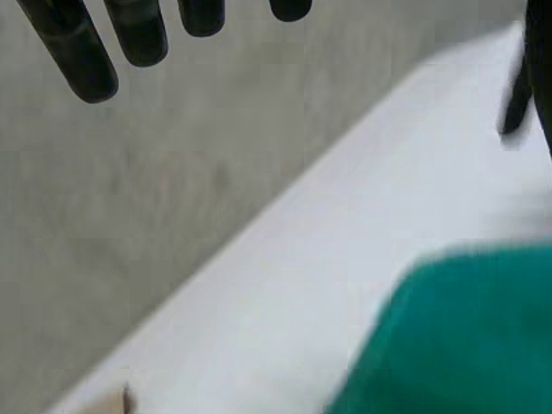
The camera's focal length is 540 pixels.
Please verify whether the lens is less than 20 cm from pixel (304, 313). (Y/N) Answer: N
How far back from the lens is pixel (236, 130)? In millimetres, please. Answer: 727 mm
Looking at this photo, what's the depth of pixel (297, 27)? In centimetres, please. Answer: 78.4 cm
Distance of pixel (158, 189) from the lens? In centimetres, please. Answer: 66.8 cm
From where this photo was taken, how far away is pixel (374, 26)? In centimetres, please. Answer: 86.1 cm
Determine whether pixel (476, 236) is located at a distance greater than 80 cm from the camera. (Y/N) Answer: N
